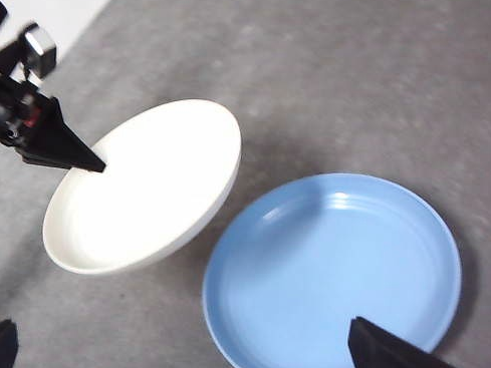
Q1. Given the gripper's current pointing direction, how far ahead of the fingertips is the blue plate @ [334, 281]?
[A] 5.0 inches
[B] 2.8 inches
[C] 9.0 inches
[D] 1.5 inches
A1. [C] 9.0 inches

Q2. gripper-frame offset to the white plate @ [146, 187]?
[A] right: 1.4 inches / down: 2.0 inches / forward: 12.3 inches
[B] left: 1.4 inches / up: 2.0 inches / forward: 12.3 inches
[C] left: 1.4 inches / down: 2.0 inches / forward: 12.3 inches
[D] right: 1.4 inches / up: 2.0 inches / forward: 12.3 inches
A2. [C] left: 1.4 inches / down: 2.0 inches / forward: 12.3 inches

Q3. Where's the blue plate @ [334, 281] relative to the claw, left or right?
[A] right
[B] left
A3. [A] right

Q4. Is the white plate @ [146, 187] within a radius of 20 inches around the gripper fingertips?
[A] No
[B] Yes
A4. [B] Yes

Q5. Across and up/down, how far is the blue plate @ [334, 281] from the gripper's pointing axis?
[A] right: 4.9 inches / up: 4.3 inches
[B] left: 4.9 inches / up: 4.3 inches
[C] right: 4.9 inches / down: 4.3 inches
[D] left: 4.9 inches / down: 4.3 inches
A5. [C] right: 4.9 inches / down: 4.3 inches

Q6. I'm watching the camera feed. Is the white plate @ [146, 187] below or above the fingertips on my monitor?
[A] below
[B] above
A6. [B] above

